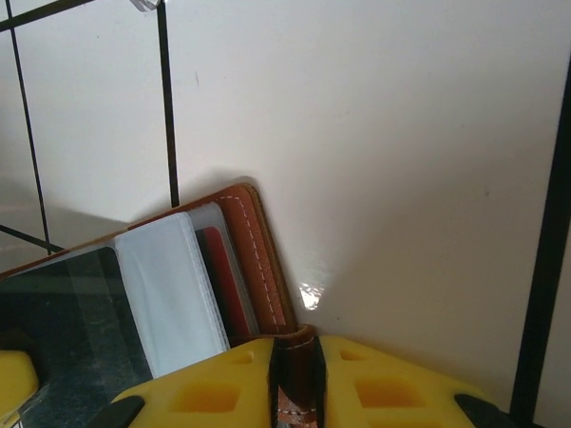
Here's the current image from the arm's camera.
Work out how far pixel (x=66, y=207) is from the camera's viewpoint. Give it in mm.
Roughly 165mm from the viewpoint.

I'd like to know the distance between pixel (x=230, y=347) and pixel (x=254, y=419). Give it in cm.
Close to 4.0cm.

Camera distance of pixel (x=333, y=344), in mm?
Its depth is about 84mm.

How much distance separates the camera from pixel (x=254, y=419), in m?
About 0.059m from the camera.

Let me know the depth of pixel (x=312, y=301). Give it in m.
It's roughly 0.096m from the lens.

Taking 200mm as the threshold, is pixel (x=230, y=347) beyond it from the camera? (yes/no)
no

